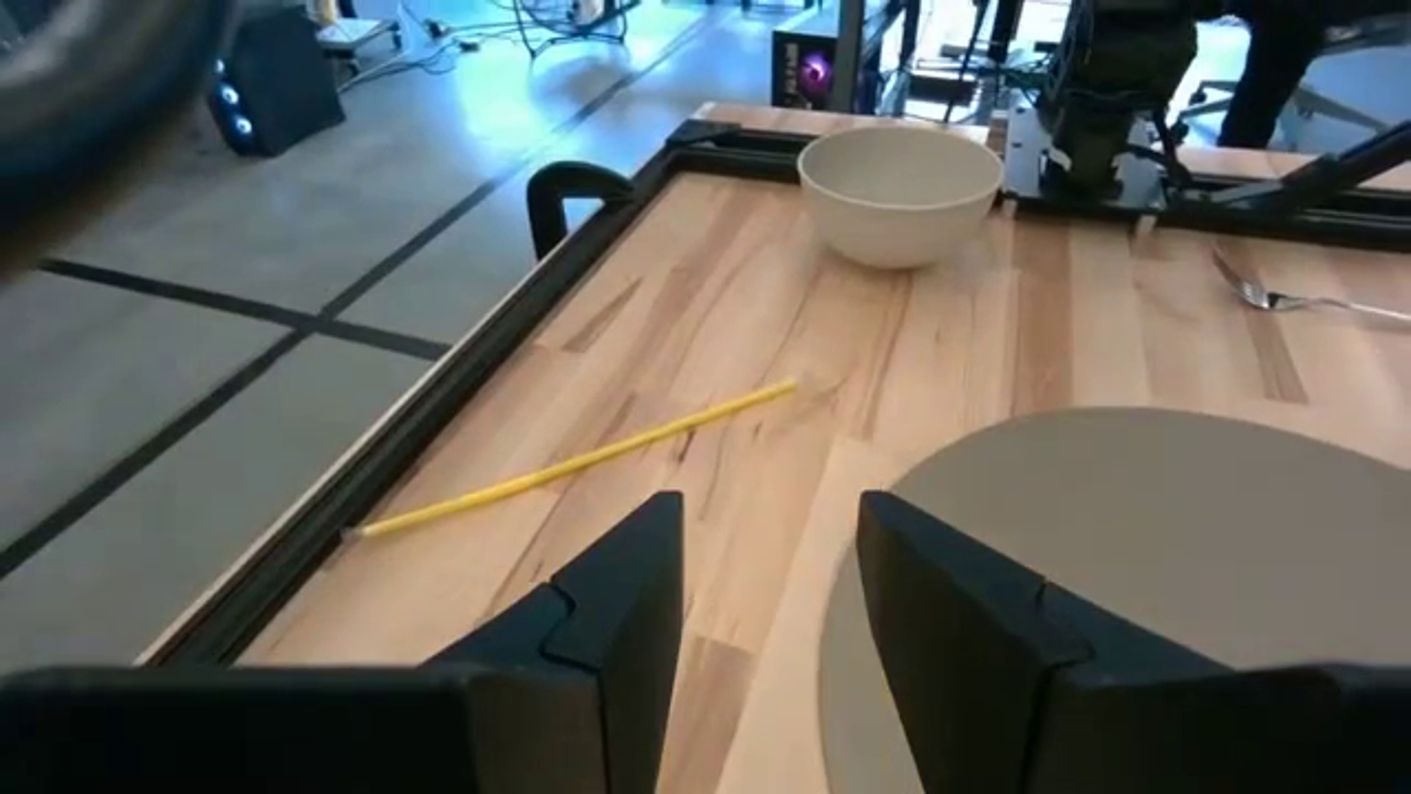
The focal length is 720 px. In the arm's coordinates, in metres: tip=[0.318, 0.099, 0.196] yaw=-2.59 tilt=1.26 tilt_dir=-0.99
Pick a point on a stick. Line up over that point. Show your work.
Stick: pixel (585, 462)
Spot straight below the gripper: below the image
Error right in the image ≈ -0.101 m
Error up in the image ≈ 0.230 m
Image right, in the arm's axes = (cos(yaw), sin(yaw)) = (cos(-2.59), sin(-2.59)) = (-0.852, -0.524)
Image up, in the arm's axes = (-sin(yaw), cos(yaw)) = (0.524, -0.852)
Move = error right × image right + error up × image up = -0.101 × (-0.852, -0.524) + 0.230 × (0.524, -0.852) = (0.207, -0.143) m
Goal = tip + move = (0.318, 0.099) + (0.207, -0.143) = (0.525, -0.044) m
Length of the move = √(0.207² + (-0.143)²) = 0.252 m
Lined up before moving (within 0.02 m)? 0.252 ≥ 0.02, so no
